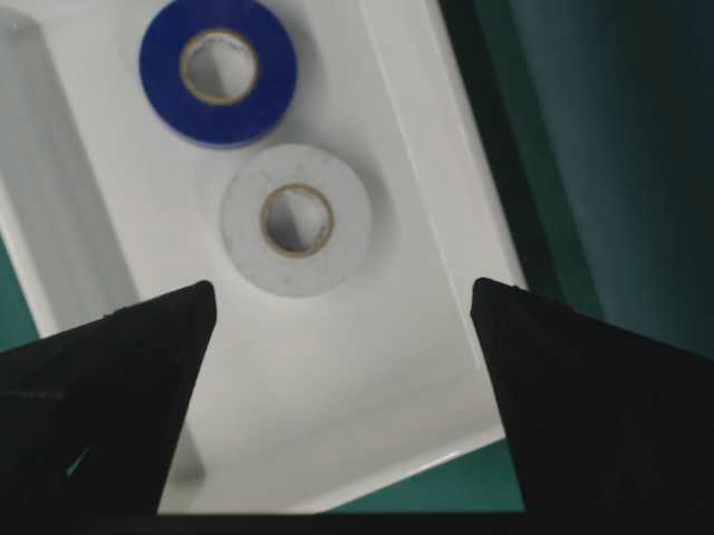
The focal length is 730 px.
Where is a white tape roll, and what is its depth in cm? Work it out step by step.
Position in the image: (296, 212)
Edge pixels: (296, 145), (296, 295)
Apparent span = 295 - 145 = 150 px
True span: about 7.5 cm
Distance = focal length * true span / apparent span = 730 * 7.5 / 150 = 36.5 cm
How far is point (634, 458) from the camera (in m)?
0.084
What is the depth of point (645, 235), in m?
0.404
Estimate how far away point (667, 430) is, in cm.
8.0
